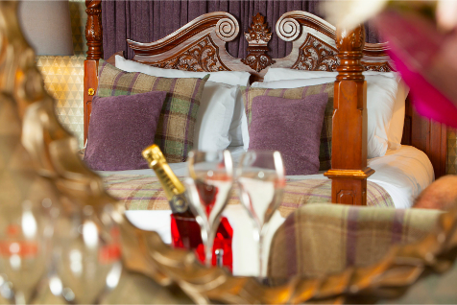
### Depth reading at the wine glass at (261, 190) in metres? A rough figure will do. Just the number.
1.3

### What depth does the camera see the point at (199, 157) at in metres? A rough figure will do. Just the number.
1.3

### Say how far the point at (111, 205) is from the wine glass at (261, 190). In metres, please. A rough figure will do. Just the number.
0.3

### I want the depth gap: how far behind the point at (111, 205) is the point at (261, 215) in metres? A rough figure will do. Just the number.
0.2

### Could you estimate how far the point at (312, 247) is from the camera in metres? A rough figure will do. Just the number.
1.3

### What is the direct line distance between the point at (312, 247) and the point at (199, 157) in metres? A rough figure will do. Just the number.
0.3

